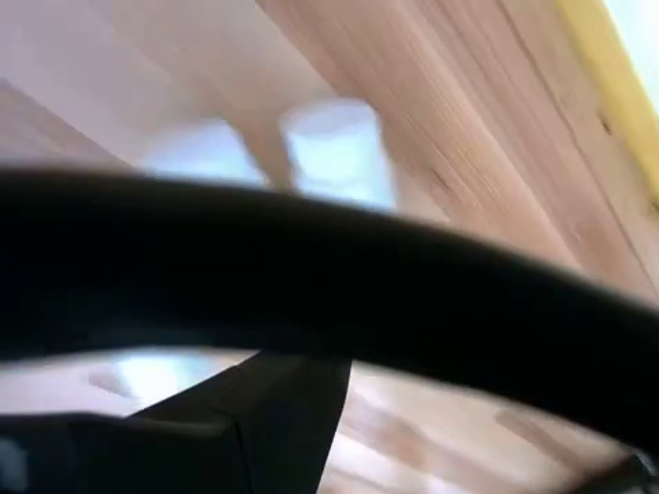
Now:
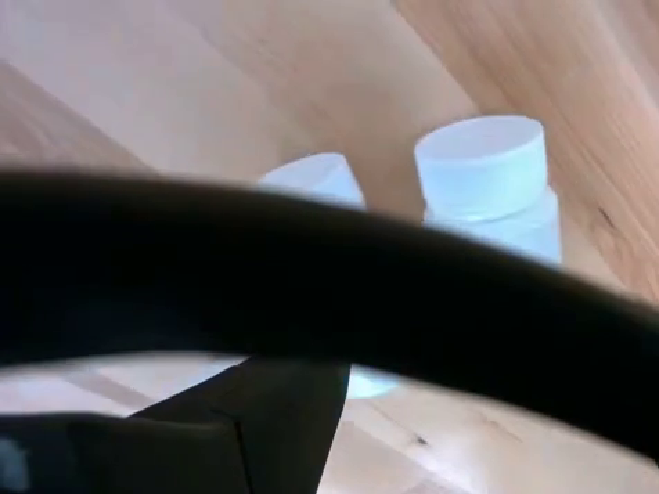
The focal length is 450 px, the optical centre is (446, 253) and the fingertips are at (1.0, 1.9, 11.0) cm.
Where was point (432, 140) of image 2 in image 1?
[299, 114]
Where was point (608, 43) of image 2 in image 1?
[428, 51]
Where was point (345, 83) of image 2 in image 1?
[230, 68]
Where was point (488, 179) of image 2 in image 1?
[345, 151]
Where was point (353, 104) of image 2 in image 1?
[237, 84]
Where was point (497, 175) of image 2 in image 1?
[351, 148]
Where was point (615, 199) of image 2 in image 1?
[443, 163]
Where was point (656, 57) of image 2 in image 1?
[463, 63]
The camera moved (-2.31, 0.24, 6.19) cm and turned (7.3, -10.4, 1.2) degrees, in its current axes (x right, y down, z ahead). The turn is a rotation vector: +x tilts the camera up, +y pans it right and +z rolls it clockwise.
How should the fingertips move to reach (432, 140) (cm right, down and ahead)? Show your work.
In image 1: (299, 114)
Lens distortion: small
With the camera's turn undone = (299, 114) rotated by (-7.3, 10.4, -1.2) degrees = (386, 181)
Disparity in x = 386 - 432 = -46 px
Pixels from centre = 386 - 446 = -60 px
Depth = (focal length × move right - pixels from centre × move ahead) / disparity = (450 × (-2.31) - (-60) × 6.19) / (-46) = (-1039.5 - (-371.4)) / (-46) = -668.1 / (-46) = 14.5 cm
Right of the camera = (x - centre x) × depth / focal length = (432 - 446) × 14.5 / 450 = -0.5 cm
Down from the camera = (y - centre y) × depth / focal length = (140 - 253) × 14.5 / 450 = -3.6 cm
Offset = (right, down, depth) - fingertips = (-0.5, -3.6, 14.5) - (1.0, 1.9, 11.0) = (-1.5, -5.5, 3.5) cm
Between the fingers? no
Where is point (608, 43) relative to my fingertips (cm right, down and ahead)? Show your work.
In image 1: (428, 51)
Lens distortion: small
With the camera's turn undone = (428, 51) rotated by (-7.3, 10.4, -1.2) degrees = (506, 115)
Disparity in x = 506 - 608 = -102 px
Pixels from centre = 506 - 446 = 60 px
Depth = (focal length × move right - pixels from centre × move ahead) / disparity = (450 × (-2.31) - 60 × 6.19) / (-102) = (-1039.5 - 371.4) / (-102) = -1410.9 / (-102) = 13.8 cm
Right of the camera = (x - centre x) × depth / focal length = (608 - 446) × 13.8 / 450 = 5.0 cm
Down from the camera = (y - centre y) × depth / focal length = (43 - 253) × 13.8 / 450 = -6.4 cm
Offset = (right, down, depth) - fingertips = (5.0, -6.4, 13.8) - (1.0, 1.9, 11.0) = (4.0, -8.3, 2.8) cm
Between the fingers? no
